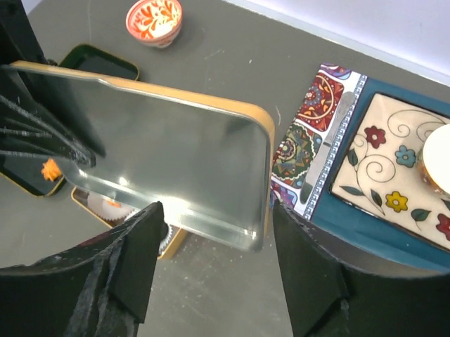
Query: After spinning the image half a turn, is the lid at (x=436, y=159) on the right-hand side?
Result: no
Query: Suppose a hand presses on the camera-view right side of the lid and shoves it sideways; will the lid go toward the gripper or away from the gripper?
Result: toward the gripper
